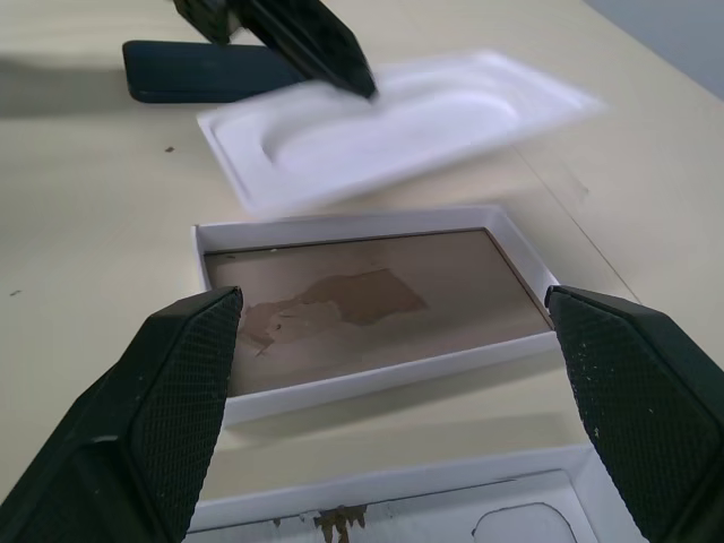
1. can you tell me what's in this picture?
a dark gripper is over a pale tabletop with open white boxes, while another dark gripper holds a white lid-like piece near a dark flat object.
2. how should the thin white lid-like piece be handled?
grip it gently by the edge and keep it steady so it doesn't bend or slip.
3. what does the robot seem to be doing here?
moving a white box lid
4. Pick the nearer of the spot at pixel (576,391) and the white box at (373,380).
the spot at pixel (576,391)
